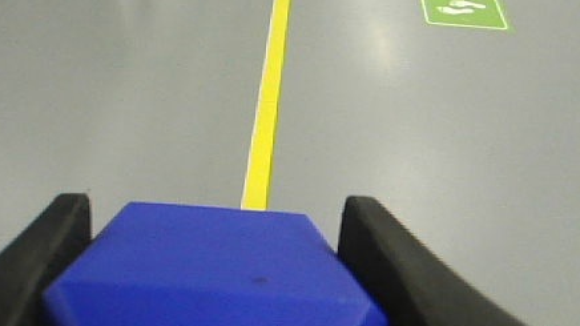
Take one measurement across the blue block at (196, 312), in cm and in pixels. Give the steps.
Physical span ≈ 4.6 cm
Edge pixels: (43, 312), (381, 312)
Span in the image = 381 - 43 = 338 px
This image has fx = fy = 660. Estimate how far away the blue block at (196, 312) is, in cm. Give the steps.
Depth = focal length * physical span / span in the image = 660 * 4.6 / 338 = 9.0 cm
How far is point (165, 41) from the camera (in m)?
2.081
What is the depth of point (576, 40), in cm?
212.9
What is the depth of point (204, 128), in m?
1.732
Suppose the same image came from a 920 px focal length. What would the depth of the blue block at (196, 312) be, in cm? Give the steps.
Depth = focal length * physical span / span in the image = 920 * 4.6 / 338 = 12.5 cm
